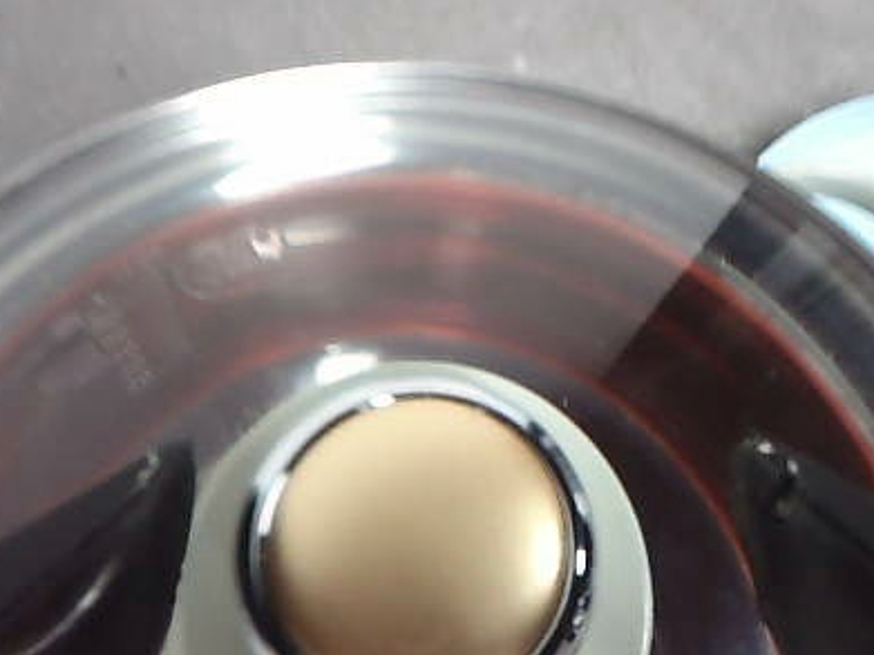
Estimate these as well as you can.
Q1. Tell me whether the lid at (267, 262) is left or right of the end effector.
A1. left

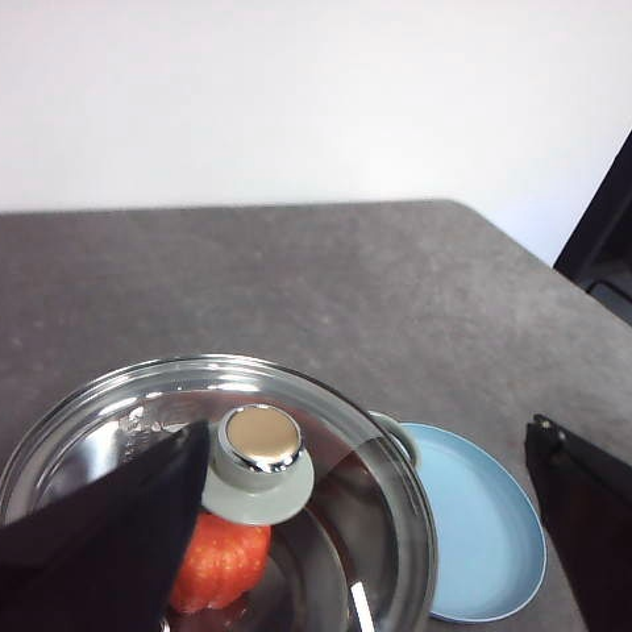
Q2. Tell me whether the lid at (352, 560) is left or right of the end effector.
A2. left

